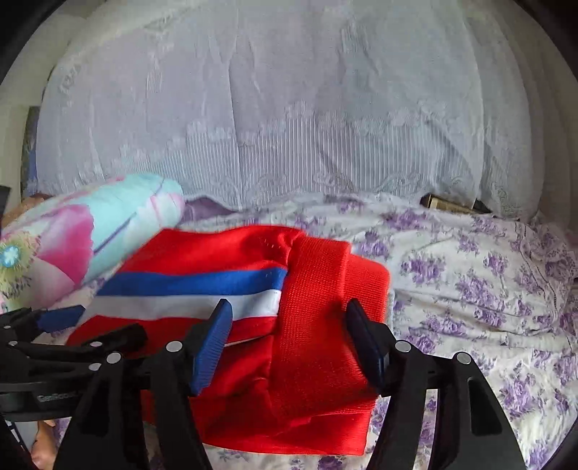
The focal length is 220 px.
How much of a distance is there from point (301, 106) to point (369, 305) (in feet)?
1.133

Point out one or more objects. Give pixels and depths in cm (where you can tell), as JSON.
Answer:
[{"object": "bed sheet", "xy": [470, 289], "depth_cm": 21.7}, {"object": "lace curtain", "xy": [289, 127]}, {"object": "ribbed waistband", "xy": [317, 307], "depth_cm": 12.4}]

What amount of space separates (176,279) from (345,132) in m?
0.321

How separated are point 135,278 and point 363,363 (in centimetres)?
16.6

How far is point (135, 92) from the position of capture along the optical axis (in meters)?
0.347

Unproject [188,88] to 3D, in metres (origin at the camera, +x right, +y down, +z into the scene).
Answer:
(-0.217, -0.337, 0.349)

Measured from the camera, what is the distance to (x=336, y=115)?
31.5 centimetres

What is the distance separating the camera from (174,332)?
11.8cm

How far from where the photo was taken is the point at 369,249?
268mm

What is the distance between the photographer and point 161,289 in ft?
0.449

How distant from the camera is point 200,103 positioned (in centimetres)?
36.1

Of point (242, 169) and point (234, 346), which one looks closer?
point (234, 346)

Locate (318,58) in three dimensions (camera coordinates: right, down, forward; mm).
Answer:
(48, -335, 288)

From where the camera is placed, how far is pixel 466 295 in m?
0.212

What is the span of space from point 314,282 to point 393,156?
0.922 feet

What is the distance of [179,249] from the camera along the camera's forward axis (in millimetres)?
162

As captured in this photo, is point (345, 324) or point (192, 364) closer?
point (192, 364)

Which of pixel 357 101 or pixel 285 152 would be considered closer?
pixel 357 101
